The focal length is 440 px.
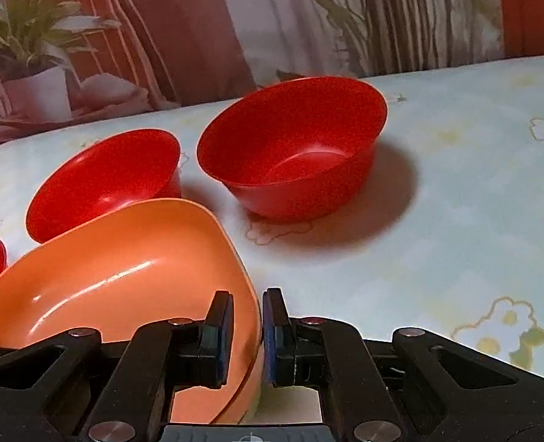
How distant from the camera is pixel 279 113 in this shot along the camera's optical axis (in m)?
0.316

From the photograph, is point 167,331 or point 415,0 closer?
point 167,331

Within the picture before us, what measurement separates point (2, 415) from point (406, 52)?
0.475 metres

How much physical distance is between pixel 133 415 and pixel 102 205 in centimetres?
29.7

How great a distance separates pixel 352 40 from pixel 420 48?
2.90 inches

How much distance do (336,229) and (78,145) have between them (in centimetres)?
33.4

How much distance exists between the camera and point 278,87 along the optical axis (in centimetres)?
31.2

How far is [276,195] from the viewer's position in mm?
245

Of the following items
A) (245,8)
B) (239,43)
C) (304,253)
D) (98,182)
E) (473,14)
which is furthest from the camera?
(239,43)

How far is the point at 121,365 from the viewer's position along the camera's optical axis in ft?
0.249

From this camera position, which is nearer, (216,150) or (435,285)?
(435,285)

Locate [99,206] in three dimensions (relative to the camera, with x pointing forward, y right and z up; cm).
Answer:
(33.3, -13.3, 1.0)

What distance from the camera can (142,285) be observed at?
206mm

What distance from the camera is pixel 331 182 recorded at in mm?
242

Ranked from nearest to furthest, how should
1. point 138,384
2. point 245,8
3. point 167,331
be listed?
1. point 138,384
2. point 167,331
3. point 245,8

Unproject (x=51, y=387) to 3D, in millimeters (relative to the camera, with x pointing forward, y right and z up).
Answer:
(64, -35, -28)

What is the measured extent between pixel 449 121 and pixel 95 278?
10.30 inches

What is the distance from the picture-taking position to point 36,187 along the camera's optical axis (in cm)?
42.6

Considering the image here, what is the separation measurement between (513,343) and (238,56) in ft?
1.408

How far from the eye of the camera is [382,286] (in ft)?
0.752

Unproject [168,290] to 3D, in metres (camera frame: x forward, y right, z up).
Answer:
(0.199, -0.046, -0.032)

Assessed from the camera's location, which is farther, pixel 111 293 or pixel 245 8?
pixel 245 8

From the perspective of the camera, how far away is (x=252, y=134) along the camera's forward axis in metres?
0.314
